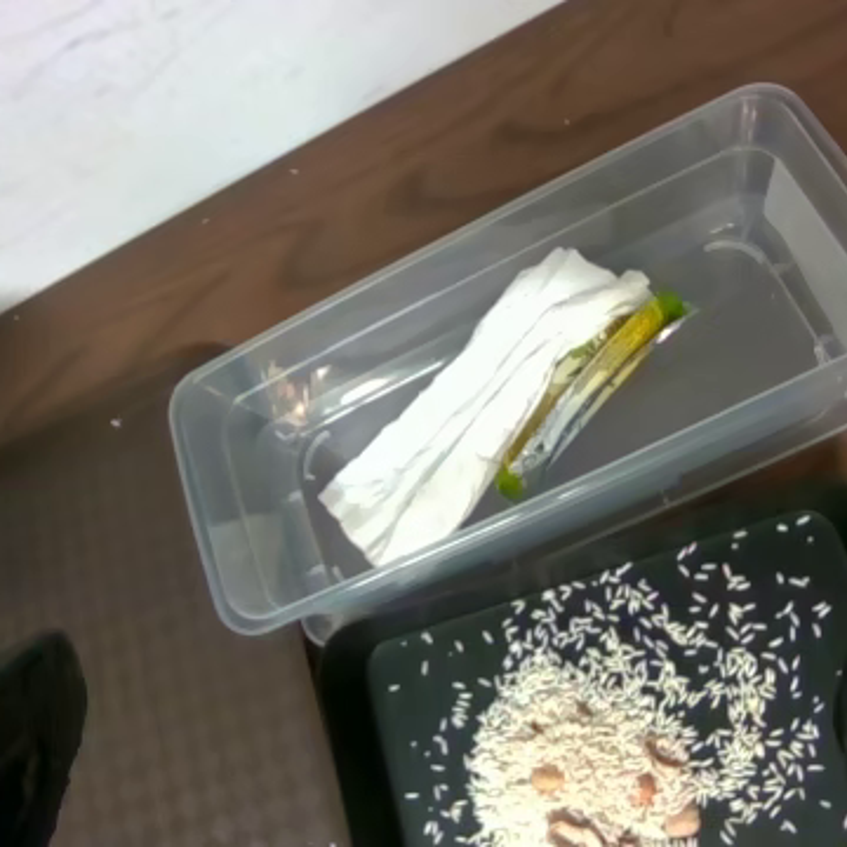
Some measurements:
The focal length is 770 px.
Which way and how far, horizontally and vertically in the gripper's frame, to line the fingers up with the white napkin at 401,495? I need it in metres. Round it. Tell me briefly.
It's 0.03 m left and 0.14 m down.

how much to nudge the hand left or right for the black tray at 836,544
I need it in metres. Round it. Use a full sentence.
Laterally, the black tray at 836,544 lies away from the gripper tips by 0.18 m right.

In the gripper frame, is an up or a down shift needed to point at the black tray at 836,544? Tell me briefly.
The gripper should go down.

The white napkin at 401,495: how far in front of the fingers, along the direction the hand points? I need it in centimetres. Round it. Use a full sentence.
In the pointing direction, the distance still to close between the jaws and the white napkin at 401,495 is 28 cm.

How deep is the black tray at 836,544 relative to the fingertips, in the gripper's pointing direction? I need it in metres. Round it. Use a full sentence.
Only counting the approach direction, the black tray at 836,544 is forward of the fingertip plane by 0.23 m.

